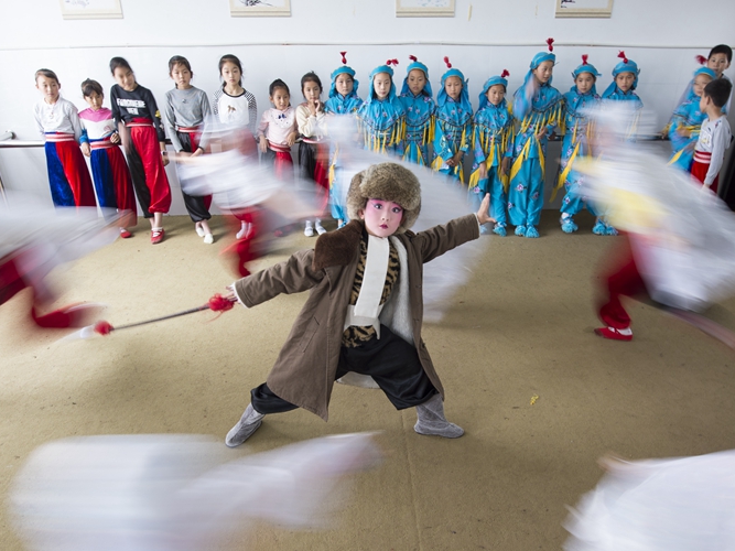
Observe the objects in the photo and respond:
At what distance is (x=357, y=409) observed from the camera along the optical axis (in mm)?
2355

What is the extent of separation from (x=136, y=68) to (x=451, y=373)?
3.70m

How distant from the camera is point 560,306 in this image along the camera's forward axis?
3270 mm

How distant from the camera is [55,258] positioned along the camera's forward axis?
2419 mm

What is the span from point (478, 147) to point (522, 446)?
274 centimetres

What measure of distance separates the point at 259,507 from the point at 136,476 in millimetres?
412

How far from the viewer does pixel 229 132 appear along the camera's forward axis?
12.8 feet

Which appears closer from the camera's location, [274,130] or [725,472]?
[725,472]

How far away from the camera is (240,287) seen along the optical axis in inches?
69.5

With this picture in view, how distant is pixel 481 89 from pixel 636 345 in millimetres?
2677

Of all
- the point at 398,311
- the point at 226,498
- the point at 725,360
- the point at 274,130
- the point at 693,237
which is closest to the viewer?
the point at 226,498

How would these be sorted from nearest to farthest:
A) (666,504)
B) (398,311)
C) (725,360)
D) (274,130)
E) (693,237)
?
(666,504) → (398,311) → (693,237) → (725,360) → (274,130)

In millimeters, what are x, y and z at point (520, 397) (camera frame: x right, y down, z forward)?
(705, 562, 2433)

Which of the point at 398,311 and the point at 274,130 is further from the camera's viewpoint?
the point at 274,130

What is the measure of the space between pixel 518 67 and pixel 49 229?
3810mm

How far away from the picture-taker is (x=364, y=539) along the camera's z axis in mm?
1747

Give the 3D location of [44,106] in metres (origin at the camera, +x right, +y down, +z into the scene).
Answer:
(-2.53, -1.32, 4.09)

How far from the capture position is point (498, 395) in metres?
2.45

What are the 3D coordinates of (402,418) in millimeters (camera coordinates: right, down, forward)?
(153, 624, 2300)

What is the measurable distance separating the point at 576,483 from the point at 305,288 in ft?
4.10

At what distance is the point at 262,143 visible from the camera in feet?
14.1

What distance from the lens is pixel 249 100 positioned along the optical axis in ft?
13.8

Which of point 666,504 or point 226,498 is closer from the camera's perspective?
point 666,504
